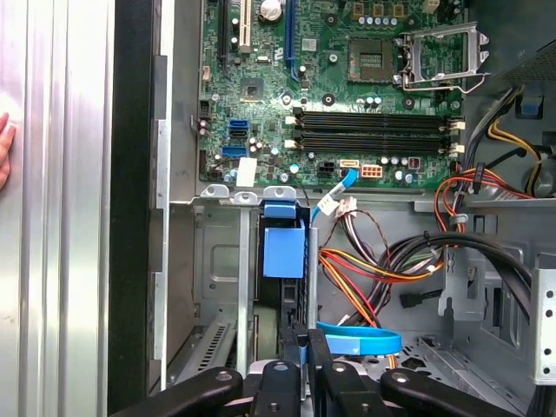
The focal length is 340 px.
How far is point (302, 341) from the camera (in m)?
0.156
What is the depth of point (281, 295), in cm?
18.7
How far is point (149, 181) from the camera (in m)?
0.166
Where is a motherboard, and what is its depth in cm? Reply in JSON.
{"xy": [306, 95], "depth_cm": 32.1}
